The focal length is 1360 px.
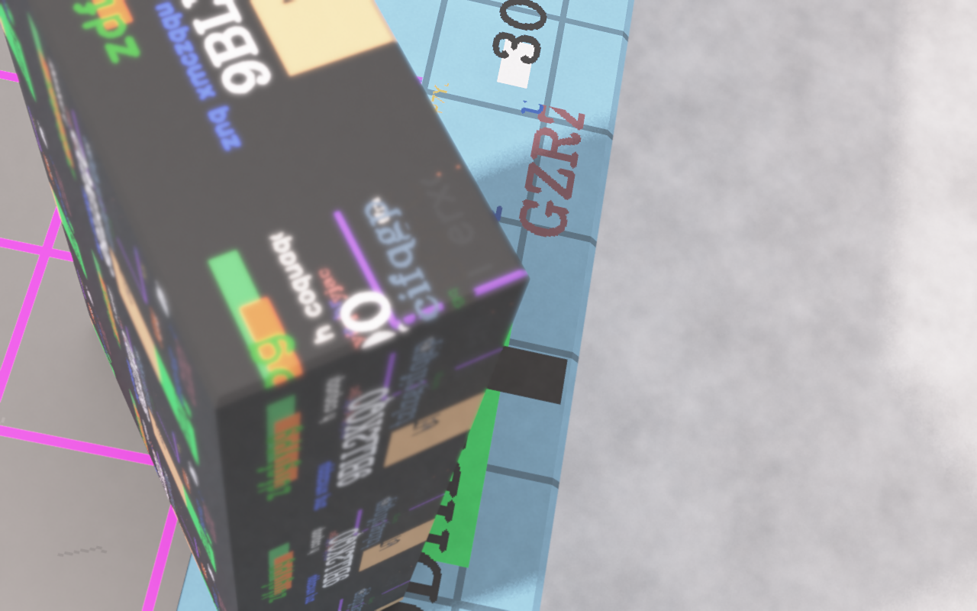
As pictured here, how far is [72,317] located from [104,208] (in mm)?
157

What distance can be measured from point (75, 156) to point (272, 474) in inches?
1.95

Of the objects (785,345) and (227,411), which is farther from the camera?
(785,345)

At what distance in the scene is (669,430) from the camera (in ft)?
3.30

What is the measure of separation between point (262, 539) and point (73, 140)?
63 millimetres

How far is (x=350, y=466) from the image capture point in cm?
18.5

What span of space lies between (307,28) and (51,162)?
87 millimetres

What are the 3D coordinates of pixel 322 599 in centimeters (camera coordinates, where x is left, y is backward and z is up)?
(3.1, -25.8, -5.6)

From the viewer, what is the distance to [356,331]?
0.477 feet

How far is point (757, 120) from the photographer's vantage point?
44.51 inches

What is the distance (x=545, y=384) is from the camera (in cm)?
32.9

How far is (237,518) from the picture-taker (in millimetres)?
181

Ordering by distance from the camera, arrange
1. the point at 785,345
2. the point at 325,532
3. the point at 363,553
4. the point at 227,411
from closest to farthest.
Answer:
the point at 227,411
the point at 325,532
the point at 363,553
the point at 785,345

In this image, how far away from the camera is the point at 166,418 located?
8.31 inches

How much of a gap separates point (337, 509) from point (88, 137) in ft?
0.24

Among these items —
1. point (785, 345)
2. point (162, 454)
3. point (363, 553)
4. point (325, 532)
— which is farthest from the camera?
point (785, 345)

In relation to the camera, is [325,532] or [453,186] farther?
[325,532]

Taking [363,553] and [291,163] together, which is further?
[363,553]

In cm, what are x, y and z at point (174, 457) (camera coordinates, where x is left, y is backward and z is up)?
(5.3, -23.0, -2.6)

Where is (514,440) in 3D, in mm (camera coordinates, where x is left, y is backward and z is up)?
(-6, -322, -32)

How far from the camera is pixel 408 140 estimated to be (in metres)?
0.16

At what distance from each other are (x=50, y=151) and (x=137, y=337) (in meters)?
0.04

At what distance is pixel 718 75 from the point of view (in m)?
1.14
